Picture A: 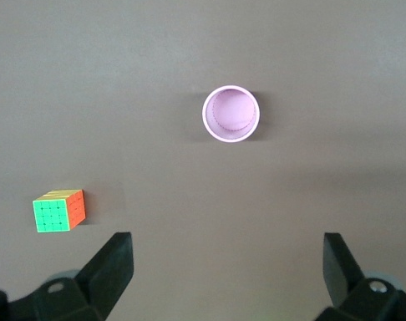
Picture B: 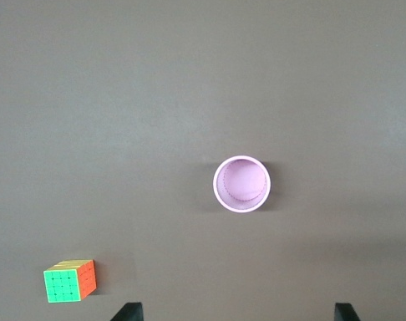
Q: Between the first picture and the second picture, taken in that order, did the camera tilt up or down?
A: up
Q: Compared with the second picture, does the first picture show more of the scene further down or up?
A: down
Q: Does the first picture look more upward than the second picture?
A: no
